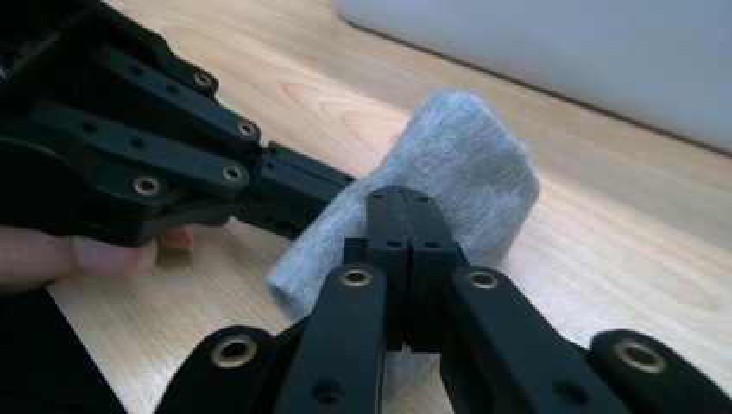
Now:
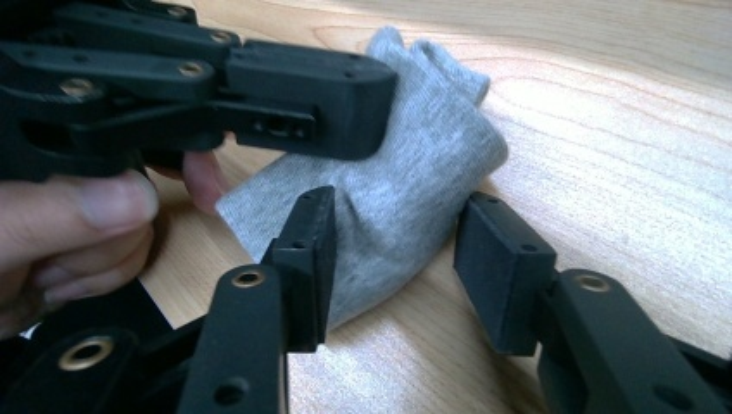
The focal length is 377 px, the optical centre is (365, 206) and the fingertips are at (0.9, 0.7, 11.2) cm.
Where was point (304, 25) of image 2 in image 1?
[275, 77]
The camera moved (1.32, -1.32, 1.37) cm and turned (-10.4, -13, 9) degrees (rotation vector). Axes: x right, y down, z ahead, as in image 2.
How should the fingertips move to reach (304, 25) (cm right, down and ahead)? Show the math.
In image 1: (275, 77)
Lens distortion: small
With the camera's turn undone = (275, 77) rotated by (10.4, 13, -9) degrees = (333, 11)
Parallax in x = 333 − 304 = 29 px
Pixels from centre = 333 − 365 = -32 px
Depth = (focal length × move right − pixels from centre × move ahead) / parallax = (377 × 1.32 − (-32) × 1.37) / 29 = (497.64 − (-43.84)) / 29 = 541.48 / 29 = 18.7 cm
Right of the camera = (x − centre x) × depth / focal length = (304 − 365) × 18.7 / 377 = -3.0 cm
Down from the camera = (y − centre y) × depth / focal length = (25 − 206) × 18.7 / 377 = -9.0 cm
Offset = (right, down, depth) − fingertips = (-3.0, -9.0, 18.7) − (0.9, 0.7, 11.2) = (-3.9, -9.7, 7.5) cm
Between the fingers? no
